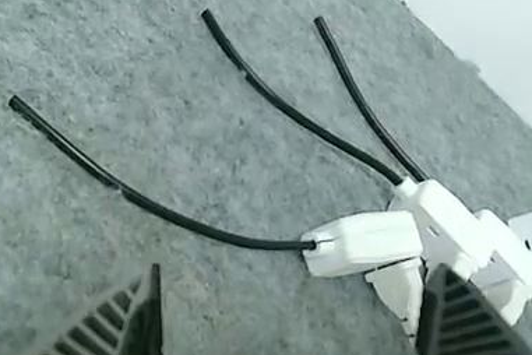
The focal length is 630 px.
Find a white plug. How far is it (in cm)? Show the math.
Location: (356, 243)
Opposite edges: (354, 216), (367, 270)
Apparent size = sqrt((367 - 354)**2 + (270 - 216)**2) = 56 px
Physical size ~ 2.4 cm
Depth = focal length * physical size / apparent size = 630 * 2.4 / 56 = 27.0 cm
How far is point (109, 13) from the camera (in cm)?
26.4
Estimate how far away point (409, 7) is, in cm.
45.9
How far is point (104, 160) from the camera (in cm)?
22.8
